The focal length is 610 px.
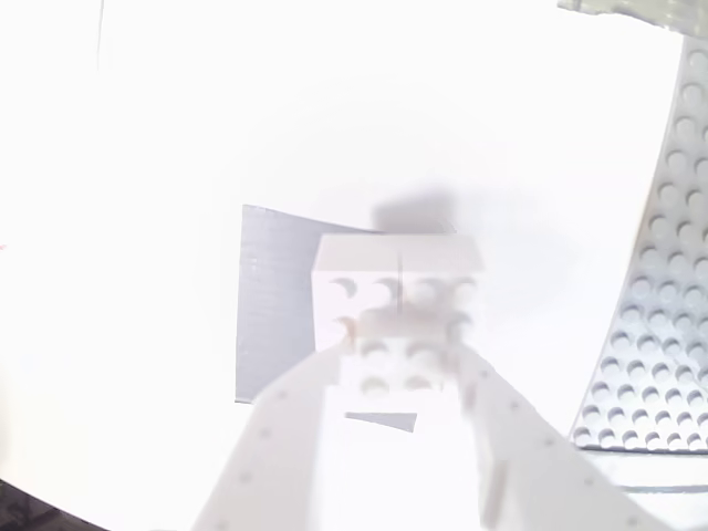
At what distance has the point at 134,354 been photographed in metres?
0.160

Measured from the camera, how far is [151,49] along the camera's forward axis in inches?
4.93

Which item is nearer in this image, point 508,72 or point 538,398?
point 508,72

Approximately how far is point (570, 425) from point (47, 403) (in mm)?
174

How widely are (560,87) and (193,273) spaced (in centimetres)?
9.9

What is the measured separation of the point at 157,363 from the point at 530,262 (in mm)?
106

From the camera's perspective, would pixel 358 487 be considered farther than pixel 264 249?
Yes

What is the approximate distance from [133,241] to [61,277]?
0.032 meters

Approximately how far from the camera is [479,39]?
0.120 m

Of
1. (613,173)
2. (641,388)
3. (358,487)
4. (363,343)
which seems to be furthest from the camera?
(358,487)

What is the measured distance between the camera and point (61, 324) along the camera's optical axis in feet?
0.522

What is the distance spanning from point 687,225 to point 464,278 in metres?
0.062

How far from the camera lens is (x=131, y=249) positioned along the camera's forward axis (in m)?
0.147

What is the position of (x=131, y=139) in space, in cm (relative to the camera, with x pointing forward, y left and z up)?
(13.5, 6.3, 2.5)

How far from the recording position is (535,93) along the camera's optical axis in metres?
0.124

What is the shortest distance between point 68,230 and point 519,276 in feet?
0.396

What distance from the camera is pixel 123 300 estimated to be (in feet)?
0.503

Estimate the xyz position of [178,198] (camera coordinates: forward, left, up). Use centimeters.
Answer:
(14.0, 5.1, 1.1)

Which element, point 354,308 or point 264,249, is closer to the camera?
point 354,308

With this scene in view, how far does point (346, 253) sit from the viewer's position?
0.399 feet

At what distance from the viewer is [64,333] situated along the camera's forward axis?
0.160 meters

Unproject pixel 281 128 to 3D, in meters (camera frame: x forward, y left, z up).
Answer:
(0.131, 0.024, 0.025)

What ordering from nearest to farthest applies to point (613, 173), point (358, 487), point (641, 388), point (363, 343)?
point (363, 343), point (613, 173), point (641, 388), point (358, 487)
